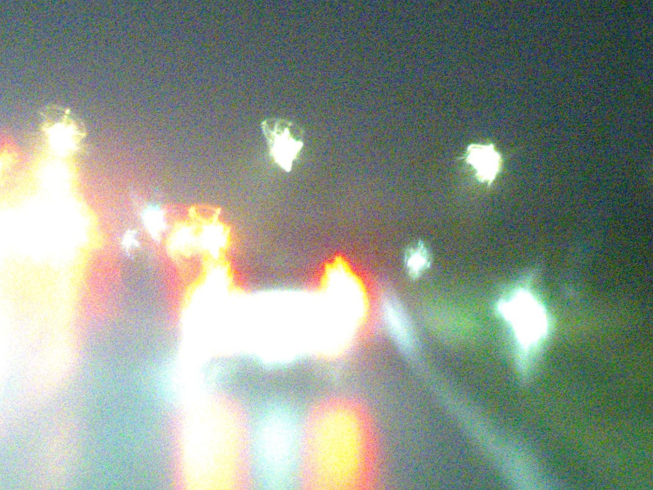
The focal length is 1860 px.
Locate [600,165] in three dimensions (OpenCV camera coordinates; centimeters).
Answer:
(711, -207, 4807)

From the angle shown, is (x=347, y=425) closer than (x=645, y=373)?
Yes

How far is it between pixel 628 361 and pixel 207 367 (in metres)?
9.51

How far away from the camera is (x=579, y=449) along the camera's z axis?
47.8 feet

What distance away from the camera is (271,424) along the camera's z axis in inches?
709

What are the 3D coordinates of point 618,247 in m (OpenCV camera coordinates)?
(7.29, 0.07, 46.31)

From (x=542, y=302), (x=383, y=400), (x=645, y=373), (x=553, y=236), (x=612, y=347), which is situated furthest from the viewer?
(x=553, y=236)

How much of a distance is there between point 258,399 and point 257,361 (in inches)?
14.5

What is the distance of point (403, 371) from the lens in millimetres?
18336

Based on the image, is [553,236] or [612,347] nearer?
[612,347]

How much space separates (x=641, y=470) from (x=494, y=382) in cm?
879

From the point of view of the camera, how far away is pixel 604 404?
727 inches

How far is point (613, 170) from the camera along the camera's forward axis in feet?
158

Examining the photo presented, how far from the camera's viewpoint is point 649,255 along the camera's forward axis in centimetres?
4741

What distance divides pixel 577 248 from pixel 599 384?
85.1 feet

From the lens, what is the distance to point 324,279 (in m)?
18.2

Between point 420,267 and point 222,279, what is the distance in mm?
37955

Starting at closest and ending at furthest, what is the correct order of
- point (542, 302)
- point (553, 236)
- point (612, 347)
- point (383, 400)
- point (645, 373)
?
point (383, 400) < point (542, 302) < point (645, 373) < point (612, 347) < point (553, 236)

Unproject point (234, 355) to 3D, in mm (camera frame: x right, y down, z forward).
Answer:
(-891, 1063, 17960)

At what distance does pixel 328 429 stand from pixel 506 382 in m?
3.95

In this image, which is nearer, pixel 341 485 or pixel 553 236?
pixel 341 485

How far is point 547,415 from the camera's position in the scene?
17.0 meters

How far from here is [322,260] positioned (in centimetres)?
1831
